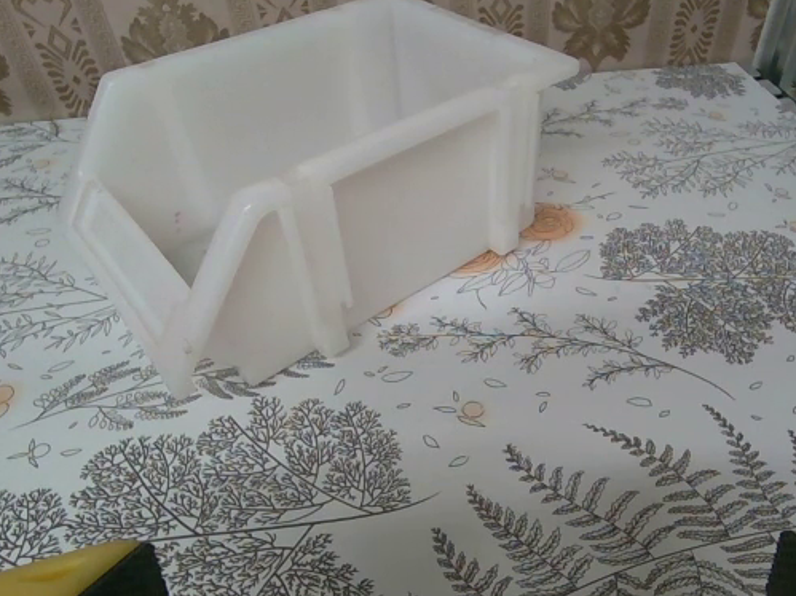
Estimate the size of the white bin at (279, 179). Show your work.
Real size ≈ 18.0 cm
Edge pixels: (83, 256), (538, 123)
Size in the image = √((538 - 83)² + (256 - 123)²) = 474 px
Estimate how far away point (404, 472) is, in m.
0.202
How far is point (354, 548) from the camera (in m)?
0.184
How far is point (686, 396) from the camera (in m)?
0.222
